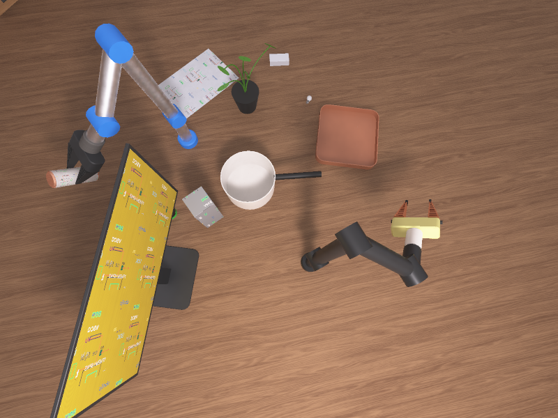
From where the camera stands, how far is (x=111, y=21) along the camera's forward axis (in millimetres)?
1349

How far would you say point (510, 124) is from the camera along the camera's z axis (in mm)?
1271

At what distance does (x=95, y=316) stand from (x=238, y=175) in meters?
0.705

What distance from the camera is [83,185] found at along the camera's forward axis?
115.8 cm

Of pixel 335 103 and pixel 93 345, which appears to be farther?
pixel 335 103

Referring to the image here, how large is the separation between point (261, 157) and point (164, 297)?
62.4 cm

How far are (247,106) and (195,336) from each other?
89.5 cm

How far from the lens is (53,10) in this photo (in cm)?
135.7

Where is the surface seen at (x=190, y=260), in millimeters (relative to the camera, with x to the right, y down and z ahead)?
(-331, 191, 1089)

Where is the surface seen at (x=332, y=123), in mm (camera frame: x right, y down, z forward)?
(228, -365, 1247)

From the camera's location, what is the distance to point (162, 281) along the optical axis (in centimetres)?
100.6

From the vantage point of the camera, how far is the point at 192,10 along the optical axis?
1376mm

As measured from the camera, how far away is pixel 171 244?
43.76 inches

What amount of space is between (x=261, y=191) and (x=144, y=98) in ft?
2.163

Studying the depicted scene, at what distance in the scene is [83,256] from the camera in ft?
3.584

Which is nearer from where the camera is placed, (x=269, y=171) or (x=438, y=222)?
(x=438, y=222)
